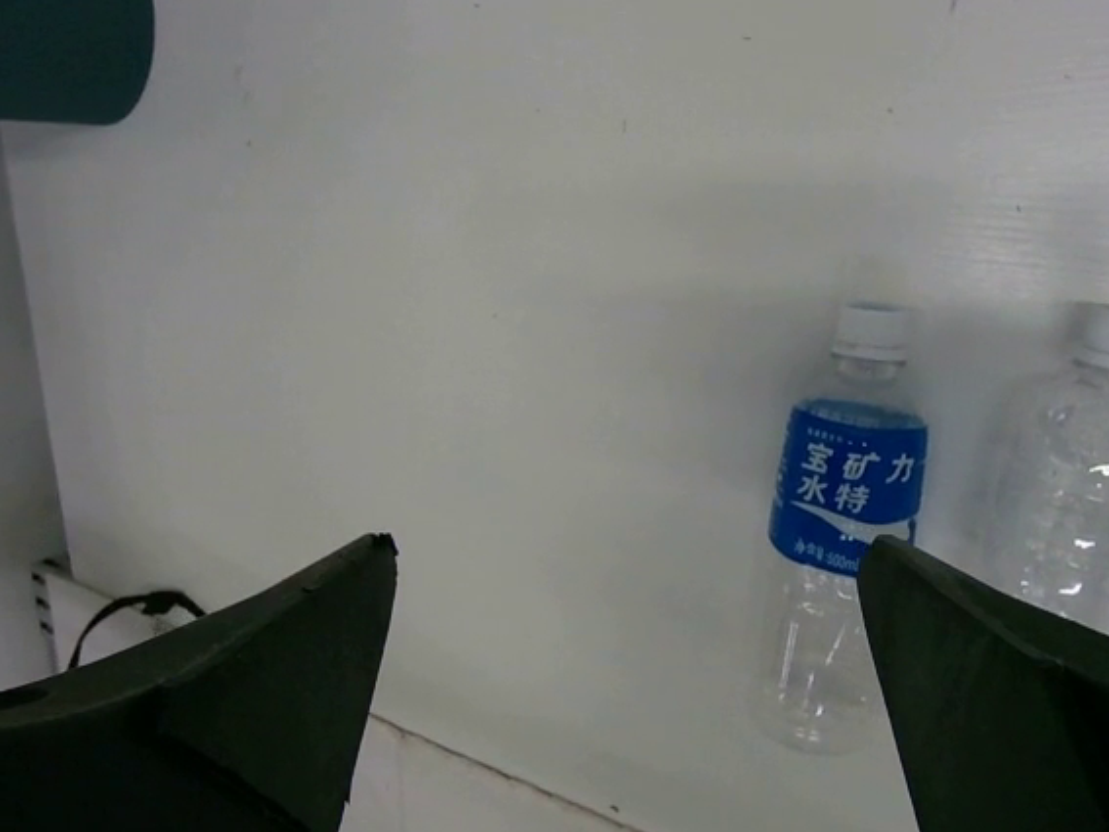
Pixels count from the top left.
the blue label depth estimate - 32.2 centimetres.
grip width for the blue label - 6.2 centimetres.
